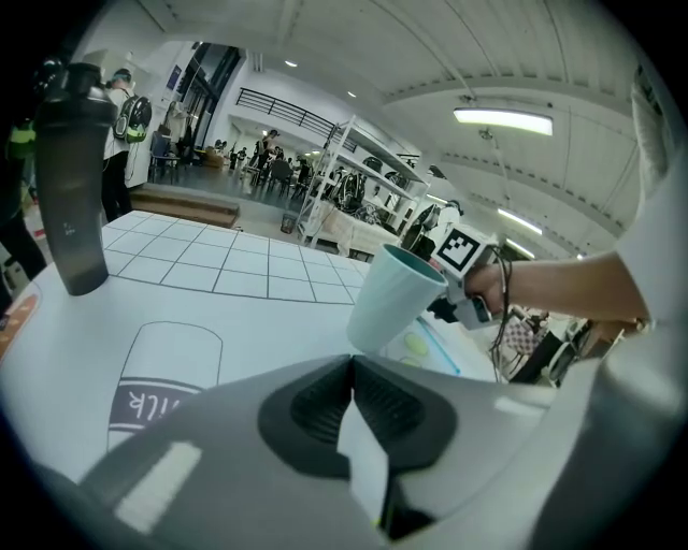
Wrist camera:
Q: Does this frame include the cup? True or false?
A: true
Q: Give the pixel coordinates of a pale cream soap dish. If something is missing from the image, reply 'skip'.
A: skip
